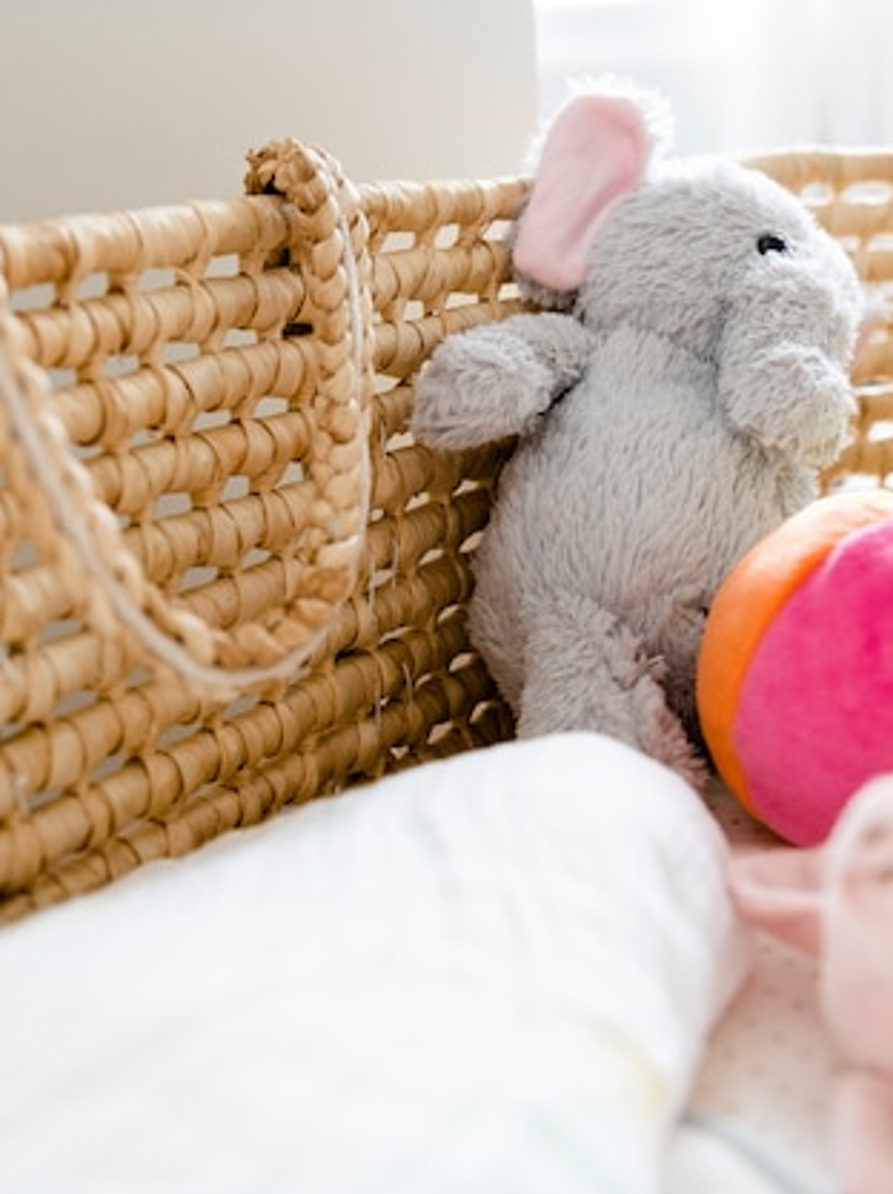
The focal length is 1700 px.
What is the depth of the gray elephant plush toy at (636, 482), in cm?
79.8
